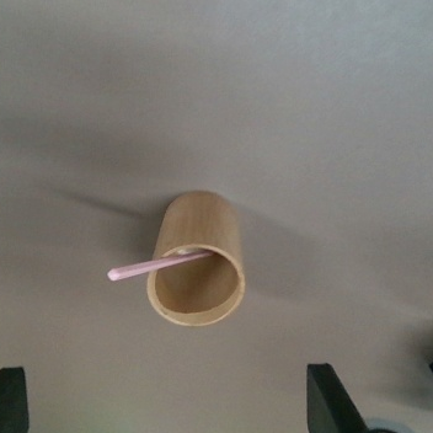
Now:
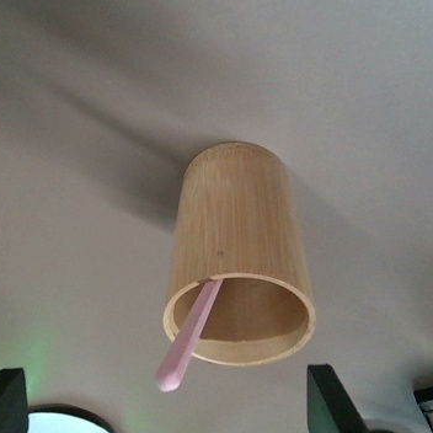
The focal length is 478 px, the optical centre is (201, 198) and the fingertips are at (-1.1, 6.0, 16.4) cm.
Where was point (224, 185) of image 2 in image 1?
[176, 214]
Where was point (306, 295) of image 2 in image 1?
[229, 253]
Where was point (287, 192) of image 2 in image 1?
[221, 207]
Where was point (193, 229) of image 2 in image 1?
[159, 242]
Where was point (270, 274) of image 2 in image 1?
[196, 243]
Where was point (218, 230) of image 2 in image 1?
[169, 234]
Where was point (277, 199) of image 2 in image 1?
[211, 212]
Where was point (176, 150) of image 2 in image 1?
[153, 211]
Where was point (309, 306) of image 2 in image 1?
[230, 259]
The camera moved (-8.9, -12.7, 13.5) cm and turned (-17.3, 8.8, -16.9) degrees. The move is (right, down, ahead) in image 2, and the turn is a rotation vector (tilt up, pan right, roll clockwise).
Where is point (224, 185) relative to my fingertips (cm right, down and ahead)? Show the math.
In image 1: (176, 214)
Lens distortion: small
Without the rotation = (176, 214) rotated by (17.3, -8.8, 16.9) degrees = (118, 47)
Disparity in y = 47 - 185 = -138 px
Pixels from centre = 47 - 198 = -151 px
Depth = (focal length * move down - pixels from centre * move ahead) / disparity = (478 * (-12.7) - (-151) * 13.5) / (-138) = (-6070.6 - (-2038.5)) / (-138) = -4032.1 / (-138) = 29.2 cm
Right of the camera = (x - centre x) * depth / focal length = (224 - 201) * 29.2 / 478 = 1.4 cm
Down from the camera = (y - centre y) * depth / focal length = (185 - 198) * 29.2 / 478 = -0.8 cm
From the fingertips = (right, down, depth) - fingertips = (1.4, -0.8, 29.2) - (-1.1, 6.0, 16.4) = (2.5, -6.8, 12.8) cm
If I closed now, would that point be between the fingertips? no
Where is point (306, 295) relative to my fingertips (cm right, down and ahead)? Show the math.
In image 1: (229, 253)
Lens distortion: small
Without the rotation = (229, 253) rotated by (17.3, -8.8, 16.9) degrees = (160, 104)
Disparity in y = 104 - 295 = -191 px
Pixels from centre = 104 - 198 = -94 px
Depth = (focal length * move down - pixels from centre * move ahead) / disparity = (478 * (-12.7) - (-94) * 13.5) / (-191) = (-6070.6 - (-1269)) / (-191) = -4801.6 / (-191) = 25.1 cm
Right of the camera = (x - centre x) * depth / focal length = (306 - 201) * 25.1 / 478 = 5.5 cm
Down from the camera = (y - centre y) * depth / focal length = (295 - 198) * 25.1 / 478 = 5.1 cm
From the fingertips = (right, down, depth) - fingertips = (5.5, 5.1, 25.1) - (-1.1, 6.0, 16.4) = (6.6, -0.9, 8.7) cm
If I closed now, would that point be between the fingertips? no
